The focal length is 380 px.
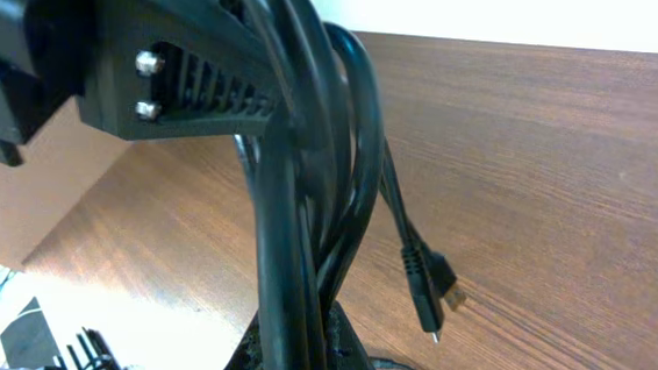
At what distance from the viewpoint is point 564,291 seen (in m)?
0.382

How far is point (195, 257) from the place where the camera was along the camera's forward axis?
1.976 feet

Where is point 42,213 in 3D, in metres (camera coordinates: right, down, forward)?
(-0.649, 0.065, 0.817)

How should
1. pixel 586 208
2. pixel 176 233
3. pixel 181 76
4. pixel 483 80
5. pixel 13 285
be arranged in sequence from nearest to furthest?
pixel 181 76 < pixel 586 208 < pixel 483 80 < pixel 176 233 < pixel 13 285

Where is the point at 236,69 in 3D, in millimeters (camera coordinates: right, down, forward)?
(-28, -35, 113)

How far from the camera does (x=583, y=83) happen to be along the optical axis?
0.510 metres

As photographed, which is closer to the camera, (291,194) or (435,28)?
(291,194)

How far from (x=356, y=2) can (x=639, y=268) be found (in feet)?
2.038

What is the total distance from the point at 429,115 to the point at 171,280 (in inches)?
19.00

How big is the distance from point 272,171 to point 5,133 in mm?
86

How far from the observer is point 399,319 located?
426 millimetres

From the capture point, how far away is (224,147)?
74.4 centimetres

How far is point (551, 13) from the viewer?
0.535 meters

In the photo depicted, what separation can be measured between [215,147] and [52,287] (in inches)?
16.45

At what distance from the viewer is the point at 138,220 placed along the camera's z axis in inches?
28.31

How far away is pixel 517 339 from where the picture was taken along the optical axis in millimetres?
373

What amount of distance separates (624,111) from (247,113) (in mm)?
510

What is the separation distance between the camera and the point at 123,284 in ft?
2.077

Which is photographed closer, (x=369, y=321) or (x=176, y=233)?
(x=369, y=321)

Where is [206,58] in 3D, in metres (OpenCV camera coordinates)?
(-0.036, -0.037, 0.108)

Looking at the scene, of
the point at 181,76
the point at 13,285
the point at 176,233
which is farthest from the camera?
the point at 13,285

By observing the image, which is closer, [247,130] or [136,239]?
[247,130]

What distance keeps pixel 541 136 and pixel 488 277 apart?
0.202 meters
